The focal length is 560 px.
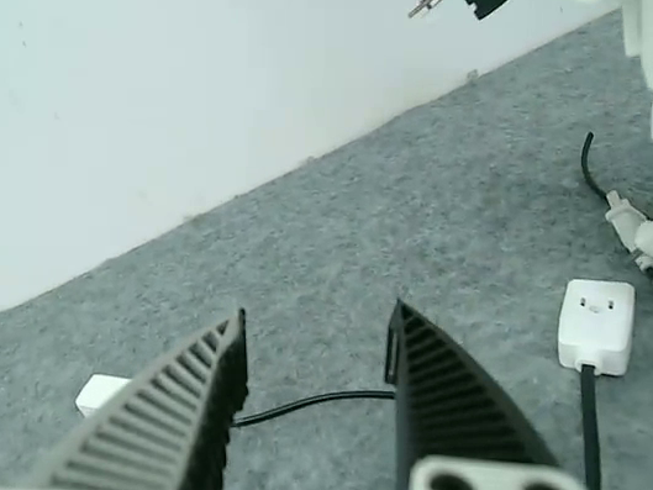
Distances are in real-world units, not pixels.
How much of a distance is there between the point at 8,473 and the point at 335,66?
1.272 ft

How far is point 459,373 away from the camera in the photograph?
10.0cm

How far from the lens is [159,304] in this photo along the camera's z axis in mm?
401

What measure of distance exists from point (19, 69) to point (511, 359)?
368mm

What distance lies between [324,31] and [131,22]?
16.0 centimetres

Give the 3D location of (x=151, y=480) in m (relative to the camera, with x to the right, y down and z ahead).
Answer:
(-0.024, 0.032, 0.077)

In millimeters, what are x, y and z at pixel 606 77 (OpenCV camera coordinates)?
(247, -149, 500)

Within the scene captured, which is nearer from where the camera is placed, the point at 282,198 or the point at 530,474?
the point at 530,474

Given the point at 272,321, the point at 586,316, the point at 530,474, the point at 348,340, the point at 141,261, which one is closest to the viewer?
the point at 530,474

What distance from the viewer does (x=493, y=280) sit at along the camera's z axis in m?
0.337

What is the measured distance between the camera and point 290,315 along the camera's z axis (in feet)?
1.172

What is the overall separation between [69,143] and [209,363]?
0.369 meters

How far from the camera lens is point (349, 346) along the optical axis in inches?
12.75

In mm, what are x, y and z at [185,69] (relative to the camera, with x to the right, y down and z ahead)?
(-111, -138, 431)

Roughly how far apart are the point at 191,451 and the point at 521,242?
0.312m

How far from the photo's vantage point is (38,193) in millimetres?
419

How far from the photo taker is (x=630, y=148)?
16.04 inches

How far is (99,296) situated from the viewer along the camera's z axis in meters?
0.428

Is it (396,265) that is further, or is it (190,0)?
(190,0)

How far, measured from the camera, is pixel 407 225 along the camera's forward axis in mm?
401

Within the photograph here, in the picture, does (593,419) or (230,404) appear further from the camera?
(593,419)

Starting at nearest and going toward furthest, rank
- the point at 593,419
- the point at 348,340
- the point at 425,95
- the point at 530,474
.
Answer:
the point at 530,474 → the point at 593,419 → the point at 348,340 → the point at 425,95

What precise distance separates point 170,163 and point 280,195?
0.316ft
